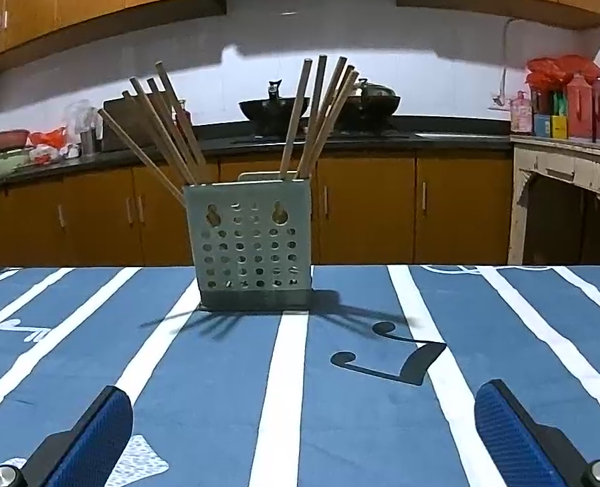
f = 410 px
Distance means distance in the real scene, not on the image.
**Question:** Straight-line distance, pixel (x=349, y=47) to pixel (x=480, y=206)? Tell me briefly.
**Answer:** Just about 1064 millimetres.

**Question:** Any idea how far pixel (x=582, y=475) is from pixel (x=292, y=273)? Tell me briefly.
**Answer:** Roughly 396 millimetres in a straight line.

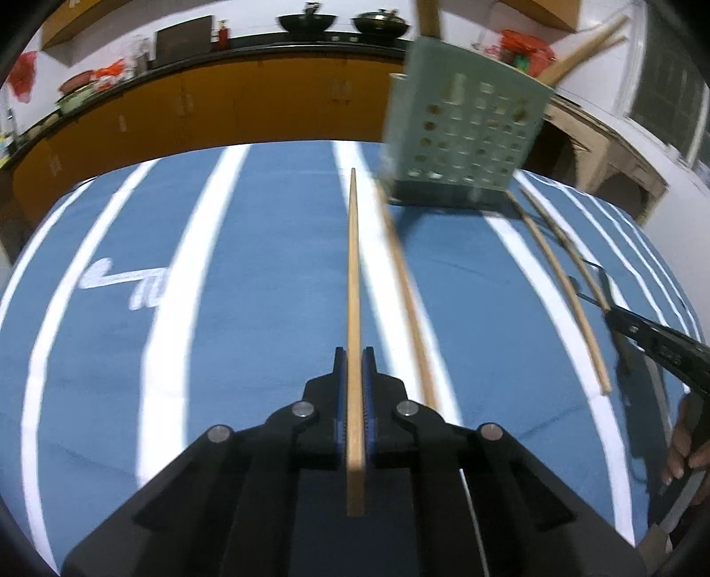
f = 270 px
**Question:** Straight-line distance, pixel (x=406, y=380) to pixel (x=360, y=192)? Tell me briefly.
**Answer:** Just about 169 millimetres.

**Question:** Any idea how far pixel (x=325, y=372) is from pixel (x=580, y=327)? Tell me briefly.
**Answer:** Roughly 198 millimetres in a straight line.

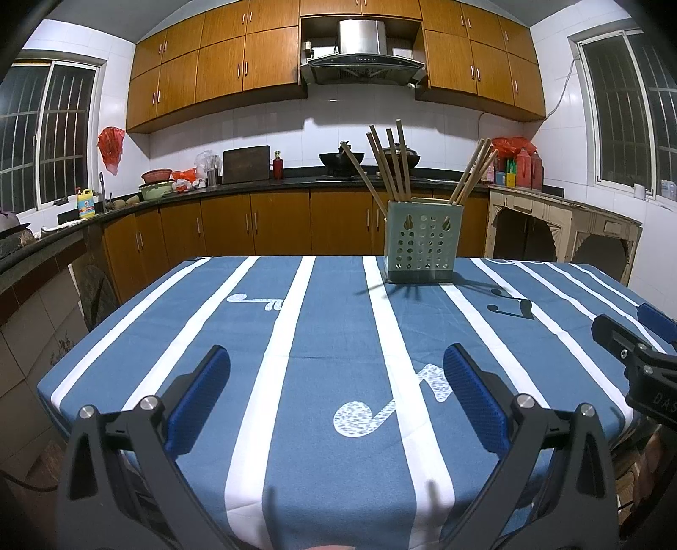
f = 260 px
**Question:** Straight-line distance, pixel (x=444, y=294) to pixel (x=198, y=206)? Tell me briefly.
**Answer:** Just about 1688 millimetres.

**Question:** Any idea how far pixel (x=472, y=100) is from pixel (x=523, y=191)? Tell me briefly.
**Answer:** Roughly 1053 millimetres in a straight line.

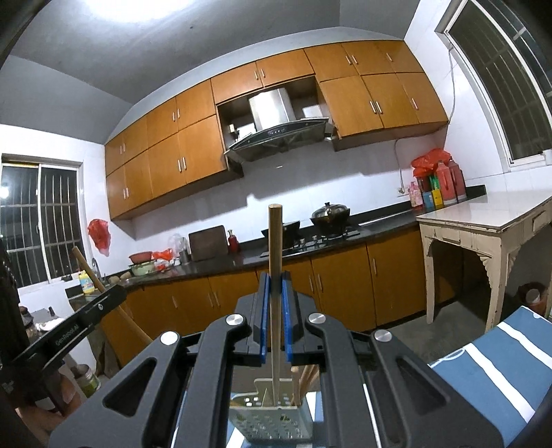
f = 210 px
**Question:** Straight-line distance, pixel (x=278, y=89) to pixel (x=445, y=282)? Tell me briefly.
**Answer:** Just about 2097 millimetres.

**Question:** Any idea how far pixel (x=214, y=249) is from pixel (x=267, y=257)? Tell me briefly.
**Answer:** Roughly 790 millimetres in a straight line.

